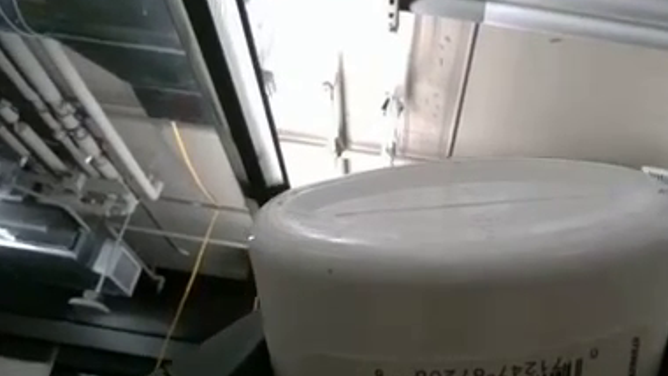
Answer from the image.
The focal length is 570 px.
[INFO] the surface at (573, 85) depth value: 2297 mm.
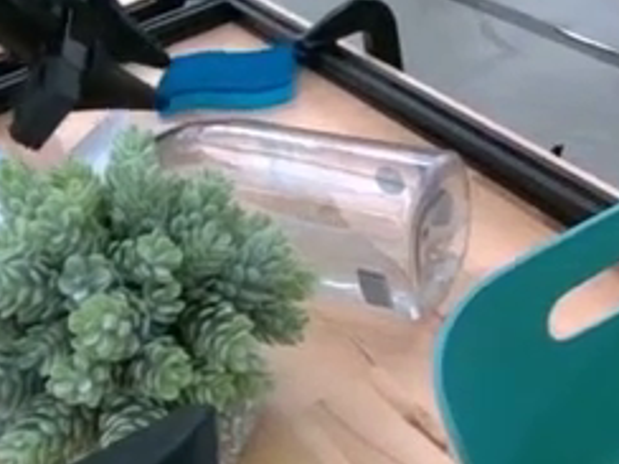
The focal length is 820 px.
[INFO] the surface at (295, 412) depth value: 390 mm.
